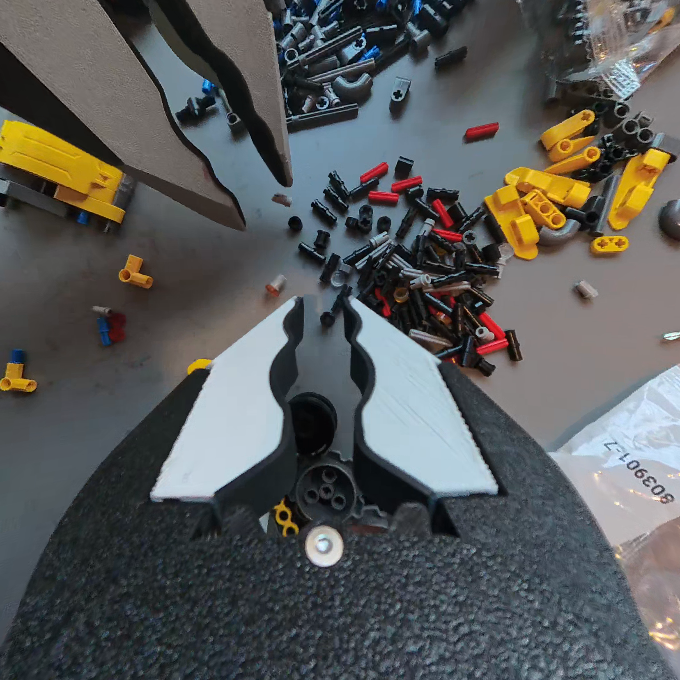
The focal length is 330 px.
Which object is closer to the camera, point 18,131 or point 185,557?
point 185,557

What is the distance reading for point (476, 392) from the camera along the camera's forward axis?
8.9 cm

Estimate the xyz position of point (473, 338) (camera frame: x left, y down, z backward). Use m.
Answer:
(-0.067, -0.001, -0.168)

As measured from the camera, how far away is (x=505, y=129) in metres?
0.18

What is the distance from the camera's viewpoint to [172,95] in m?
0.19

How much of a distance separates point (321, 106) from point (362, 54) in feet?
0.11

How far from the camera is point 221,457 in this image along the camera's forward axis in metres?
0.07

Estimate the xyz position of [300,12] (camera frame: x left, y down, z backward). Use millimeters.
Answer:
(22, -181, -179)

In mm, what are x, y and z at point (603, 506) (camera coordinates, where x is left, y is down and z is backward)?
(-116, 73, -151)

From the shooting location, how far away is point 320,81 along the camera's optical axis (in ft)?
0.58

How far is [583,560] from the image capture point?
56 mm

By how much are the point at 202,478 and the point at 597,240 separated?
7.96 inches

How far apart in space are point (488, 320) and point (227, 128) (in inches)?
7.10

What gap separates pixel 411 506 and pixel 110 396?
0.19 m

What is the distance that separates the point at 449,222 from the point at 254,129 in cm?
10.4

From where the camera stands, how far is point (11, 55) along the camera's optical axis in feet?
0.24

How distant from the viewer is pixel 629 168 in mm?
169

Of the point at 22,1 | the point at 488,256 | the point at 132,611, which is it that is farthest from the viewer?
the point at 488,256

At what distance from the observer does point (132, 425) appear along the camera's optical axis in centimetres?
18.7

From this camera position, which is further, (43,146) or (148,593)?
(43,146)

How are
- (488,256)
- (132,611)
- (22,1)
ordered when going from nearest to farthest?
(132,611), (22,1), (488,256)

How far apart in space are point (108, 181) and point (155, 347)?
0.321 feet
